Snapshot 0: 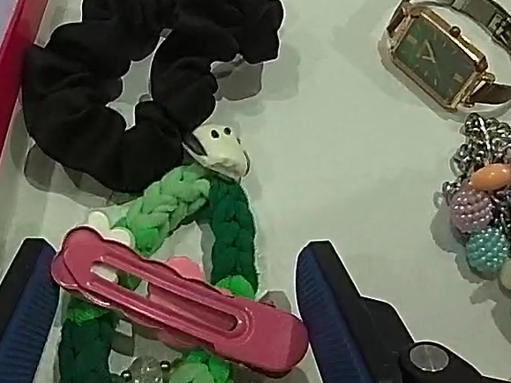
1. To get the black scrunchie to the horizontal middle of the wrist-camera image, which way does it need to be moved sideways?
right
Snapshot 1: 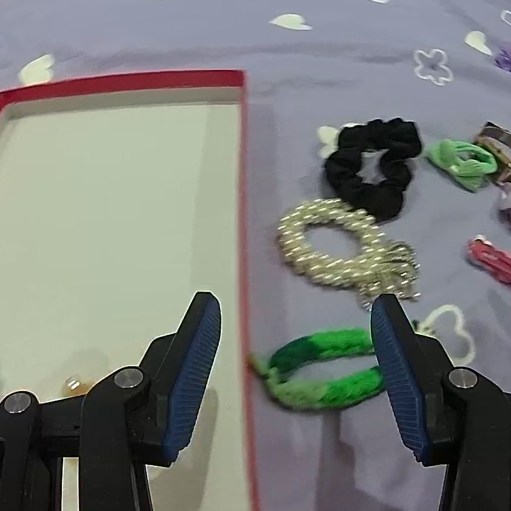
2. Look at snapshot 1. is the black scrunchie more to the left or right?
right
